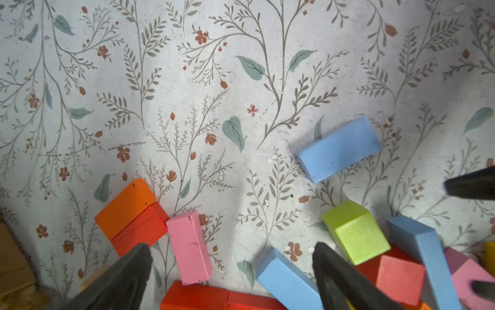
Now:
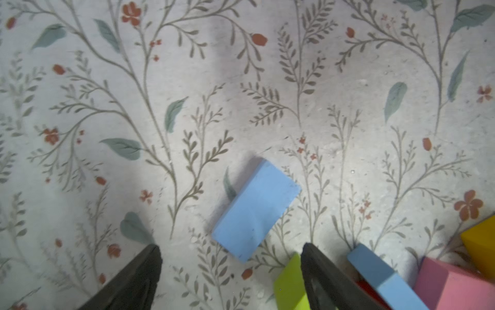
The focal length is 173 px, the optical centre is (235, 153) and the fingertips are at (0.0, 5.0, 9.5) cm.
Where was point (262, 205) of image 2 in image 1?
[347, 148]
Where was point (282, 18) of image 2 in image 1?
[416, 21]
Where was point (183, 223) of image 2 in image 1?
[271, 141]
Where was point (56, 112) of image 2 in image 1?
[212, 22]
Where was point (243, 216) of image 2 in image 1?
[326, 151]
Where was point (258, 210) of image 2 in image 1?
[342, 150]
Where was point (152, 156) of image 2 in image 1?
[270, 83]
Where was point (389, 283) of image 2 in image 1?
[426, 237]
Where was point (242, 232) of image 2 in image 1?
[323, 160]
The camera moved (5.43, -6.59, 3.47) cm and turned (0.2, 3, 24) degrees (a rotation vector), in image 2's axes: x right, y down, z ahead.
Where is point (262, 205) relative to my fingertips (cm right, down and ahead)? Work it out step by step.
In image 1: (347, 148)
Lens distortion: small
Without the rotation = (347, 148) rotated by (-0.2, -3, -24) degrees = (324, 107)
Shift in y = 107 − 205 = -98 px
Pixels from centre = 107 − 153 = -46 px
Depth = (focal length × move down − pixels from centre × move ahead) / shift = (173 × (-6.59) − (-46) × 3.47) / (-98) = (-1140.07 − (-159.62)) / (-98) = -980.45 / (-98) = 10.0 cm
Right of the camera ≈ 1.6 cm
Down from the camera ≈ 2.8 cm
From the fingertips = (right, down, depth) − fingertips = (1.6, 2.8, 10.0) − (0.0, 5.0, 9.5) = (1.6, -2.2, 0.5) cm
Would closing now pinch that exact spot? maybe
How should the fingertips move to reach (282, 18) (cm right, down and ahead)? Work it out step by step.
In image 1: (416, 21)
Lens distortion: small, but non-square pixels can throw off triangulation
Depth by eye ≈ 10.8 cm
Right of the camera ≈ 3.0 cm
Down from the camera ≈ -7.9 cm
From the fingertips = (right, down, depth) − fingertips = (3.0, -7.9, 10.8) − (0.0, 5.0, 9.5) = (3.0, -12.9, 1.3) cm
Would closing now pinch that exact spot? no
